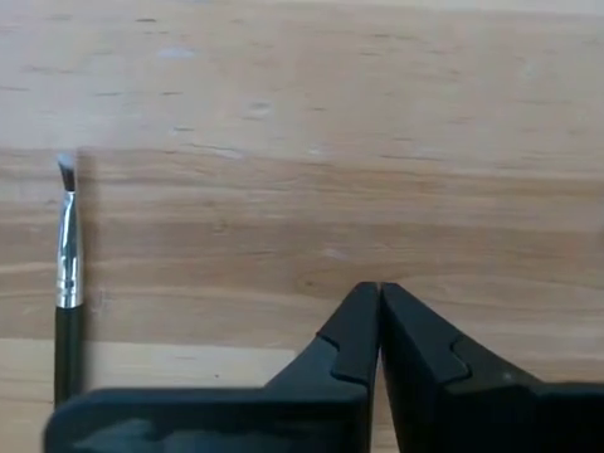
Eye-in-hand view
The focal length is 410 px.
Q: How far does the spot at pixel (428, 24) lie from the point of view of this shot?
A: 82 mm.
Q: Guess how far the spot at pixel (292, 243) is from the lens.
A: 99 mm.
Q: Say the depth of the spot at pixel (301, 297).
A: 101 mm.
